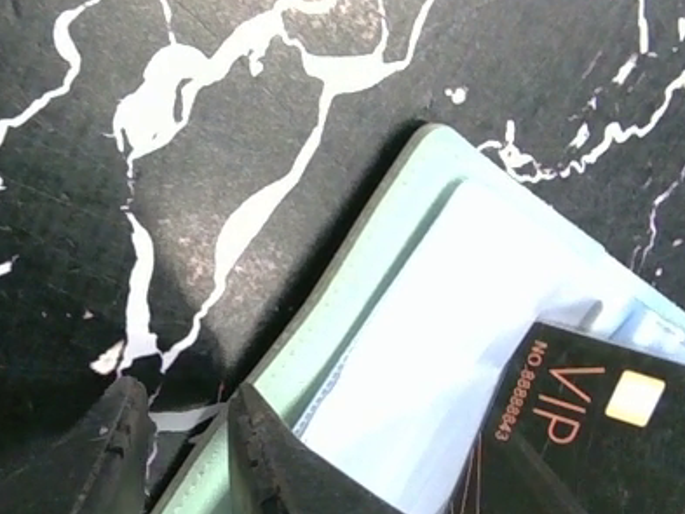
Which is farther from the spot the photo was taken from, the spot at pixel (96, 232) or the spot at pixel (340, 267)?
spot at pixel (340, 267)
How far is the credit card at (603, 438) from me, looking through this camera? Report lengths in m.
0.169
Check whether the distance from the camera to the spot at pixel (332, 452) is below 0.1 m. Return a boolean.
false
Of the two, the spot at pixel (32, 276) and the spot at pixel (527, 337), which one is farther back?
spot at pixel (527, 337)
